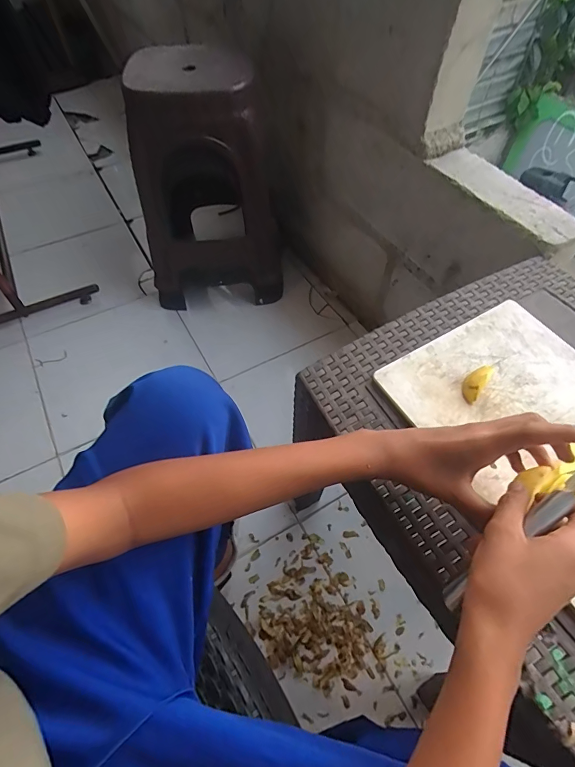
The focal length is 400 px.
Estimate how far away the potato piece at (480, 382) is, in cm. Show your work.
Opposite edges: (492, 365), (467, 403)
Physical size ≈ 5.2 cm
Apparent size = √((492 − 467)² + (403 − 365)²) = 45 px
Depth = focal length × physical size ÷ apparent size = 400 × 5.2 ÷ 45 = 46.2 cm
